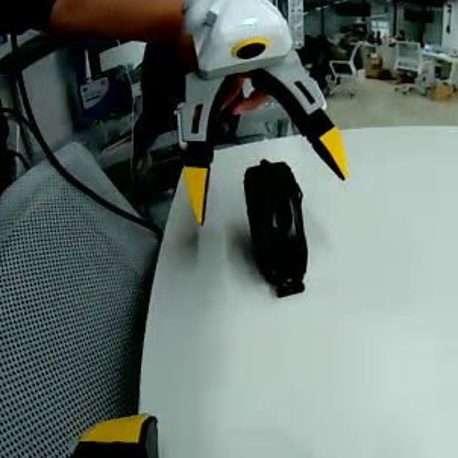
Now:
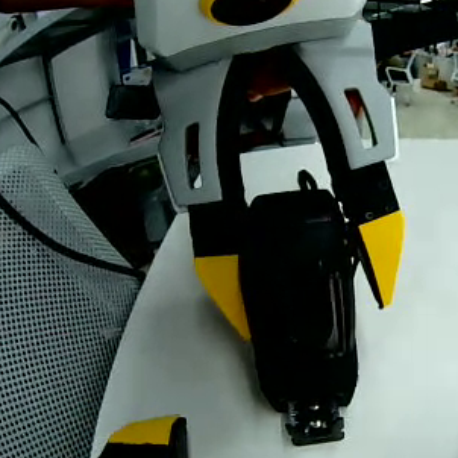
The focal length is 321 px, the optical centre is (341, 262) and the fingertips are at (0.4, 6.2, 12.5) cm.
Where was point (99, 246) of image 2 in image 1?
[130, 209]
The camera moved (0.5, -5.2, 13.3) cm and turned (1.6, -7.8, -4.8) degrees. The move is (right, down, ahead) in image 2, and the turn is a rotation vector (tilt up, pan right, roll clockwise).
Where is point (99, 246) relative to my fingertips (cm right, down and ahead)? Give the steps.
Match in image 1: (130, 209)
Lens distortion: too large to triangulate
Estimated depth ≈ 20.8 cm
Right of the camera ≈ -19.8 cm
Down from the camera ≈ -1.3 cm
Offset = (right, down, depth) - fingertips = (-19.8, -1.3, 20.8) - (0.4, 6.2, 12.5) = (-20.2, -7.5, 8.3) cm
Between the fingers? no
